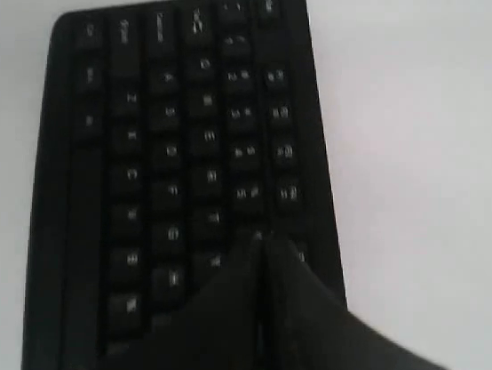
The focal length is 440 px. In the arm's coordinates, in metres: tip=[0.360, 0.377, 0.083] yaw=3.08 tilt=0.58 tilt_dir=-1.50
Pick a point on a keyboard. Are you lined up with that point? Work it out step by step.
Keyboard: at (169, 148)
Where the gripper would land: (271, 278)
Error right in the image ~ -0.049 m
Error up in the image ~ 0.060 m
Image right, in the arm's axes = (cos(yaw), sin(yaw)) = (cos(3.08), sin(3.08)) = (-0.998, 0.062)
Image up, in the arm's axes = (-sin(yaw), cos(yaw)) = (-0.062, -0.998)
Move = error right * image right + error up * image up = -0.049 * (-0.998, 0.062) + 0.060 * (-0.062, -0.998) = (0.045, -0.063) m
New position = tip + move = (0.360, 0.377) + (0.045, -0.063) = (0.405, 0.314) m
Length of the move = sqrt(0.045**2 + (-0.063)**2) = 0.077 m
Lined up (within 0.02 m)? 0.077 >= 0.02, so no
